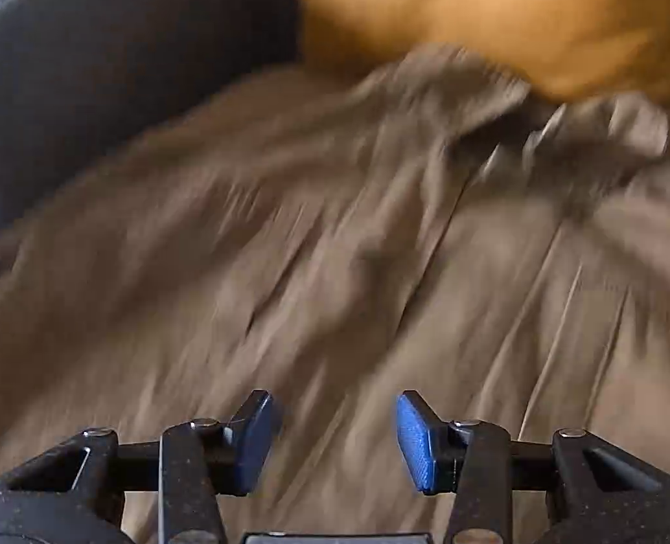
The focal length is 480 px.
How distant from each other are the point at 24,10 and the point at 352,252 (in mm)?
451

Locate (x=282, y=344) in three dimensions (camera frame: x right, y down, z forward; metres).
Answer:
(-0.031, 0.043, 0.284)

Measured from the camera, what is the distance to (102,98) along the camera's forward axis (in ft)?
1.568

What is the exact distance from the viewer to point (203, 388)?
0.274 meters

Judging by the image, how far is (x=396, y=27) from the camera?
371 mm

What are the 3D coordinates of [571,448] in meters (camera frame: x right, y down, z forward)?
(0.046, 0.033, 0.081)

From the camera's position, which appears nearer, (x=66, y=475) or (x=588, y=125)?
(x=66, y=475)

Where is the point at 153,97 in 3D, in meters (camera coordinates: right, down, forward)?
(-0.213, -0.210, 0.521)

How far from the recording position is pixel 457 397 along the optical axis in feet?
0.771

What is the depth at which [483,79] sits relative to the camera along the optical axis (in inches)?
13.58

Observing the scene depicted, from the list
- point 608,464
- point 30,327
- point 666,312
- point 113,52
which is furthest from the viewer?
point 113,52

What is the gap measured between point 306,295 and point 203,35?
0.415 metres

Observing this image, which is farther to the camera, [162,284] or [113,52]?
[113,52]

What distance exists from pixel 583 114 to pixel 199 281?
305 mm

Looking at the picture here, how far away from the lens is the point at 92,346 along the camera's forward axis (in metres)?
0.314

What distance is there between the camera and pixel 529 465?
84 millimetres

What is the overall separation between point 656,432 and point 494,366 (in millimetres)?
97

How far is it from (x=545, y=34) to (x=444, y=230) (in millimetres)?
163

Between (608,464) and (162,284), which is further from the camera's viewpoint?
(162,284)

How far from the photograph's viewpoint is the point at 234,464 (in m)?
0.090

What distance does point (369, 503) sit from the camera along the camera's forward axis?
203mm

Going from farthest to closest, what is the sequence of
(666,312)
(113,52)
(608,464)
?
(113,52) → (666,312) → (608,464)

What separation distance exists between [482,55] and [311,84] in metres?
0.231
